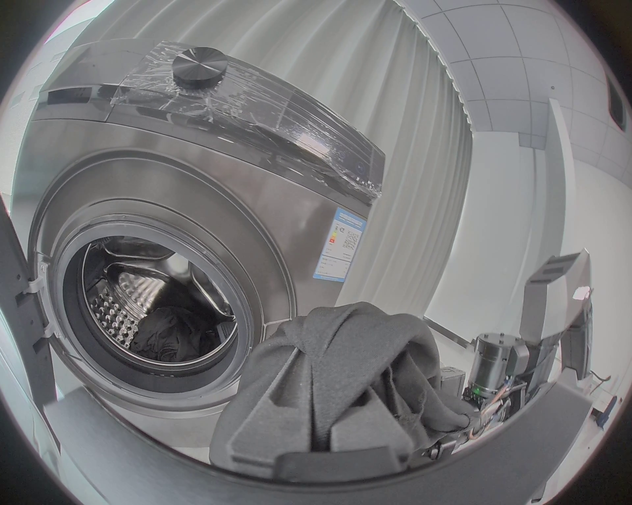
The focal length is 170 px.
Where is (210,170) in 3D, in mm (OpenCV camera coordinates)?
(-108, -84, 149)

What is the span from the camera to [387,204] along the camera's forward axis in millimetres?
927

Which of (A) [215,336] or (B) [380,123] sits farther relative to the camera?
(B) [380,123]

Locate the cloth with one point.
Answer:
[356, 354]

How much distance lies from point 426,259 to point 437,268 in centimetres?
47.1

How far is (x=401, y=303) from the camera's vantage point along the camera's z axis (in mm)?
1450

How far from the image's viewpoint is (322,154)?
19.2 cm

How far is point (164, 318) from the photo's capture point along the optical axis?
0.341 metres

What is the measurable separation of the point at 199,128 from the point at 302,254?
0.191 m

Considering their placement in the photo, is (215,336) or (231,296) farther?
(215,336)

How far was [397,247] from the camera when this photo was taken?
110.1cm

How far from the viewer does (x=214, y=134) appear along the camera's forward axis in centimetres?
13.5

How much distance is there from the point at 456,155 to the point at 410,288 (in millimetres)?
1475

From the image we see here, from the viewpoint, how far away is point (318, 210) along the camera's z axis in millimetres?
222

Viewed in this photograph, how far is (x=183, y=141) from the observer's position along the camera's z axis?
0.124 metres

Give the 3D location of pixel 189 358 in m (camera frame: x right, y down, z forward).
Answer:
(-0.297, 0.250, 0.303)

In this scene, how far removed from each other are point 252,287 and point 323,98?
2.497 feet

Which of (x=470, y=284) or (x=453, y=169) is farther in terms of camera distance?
(x=470, y=284)
